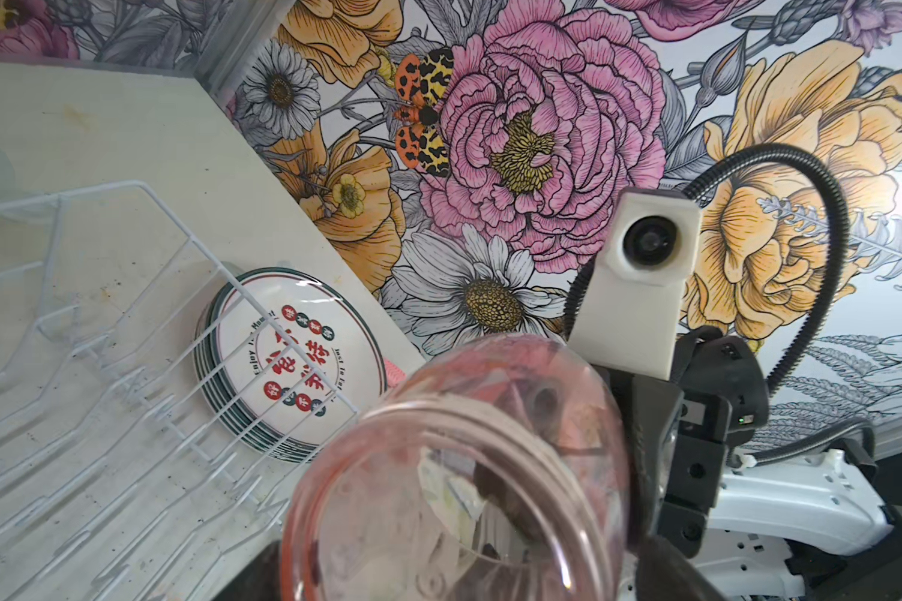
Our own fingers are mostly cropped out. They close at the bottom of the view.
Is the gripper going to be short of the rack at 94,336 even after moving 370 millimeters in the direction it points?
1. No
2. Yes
1

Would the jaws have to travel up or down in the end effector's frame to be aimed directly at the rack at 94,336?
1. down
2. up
1

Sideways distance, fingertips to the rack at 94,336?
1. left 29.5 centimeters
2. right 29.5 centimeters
1

